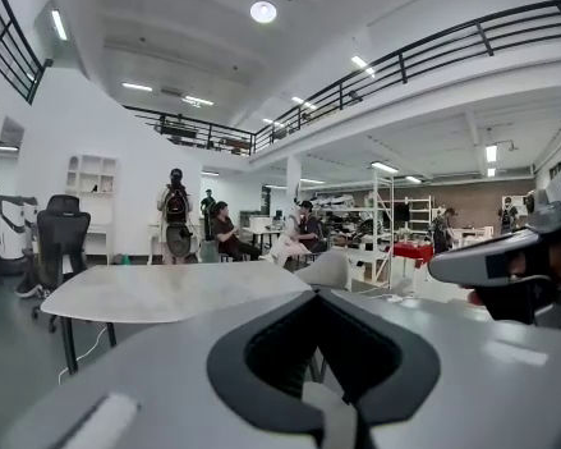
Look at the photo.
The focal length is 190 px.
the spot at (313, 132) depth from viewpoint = 3.4 m.
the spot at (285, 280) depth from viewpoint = 1.1 m.
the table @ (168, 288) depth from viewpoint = 0.8 m.
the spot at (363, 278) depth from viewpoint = 3.0 m.
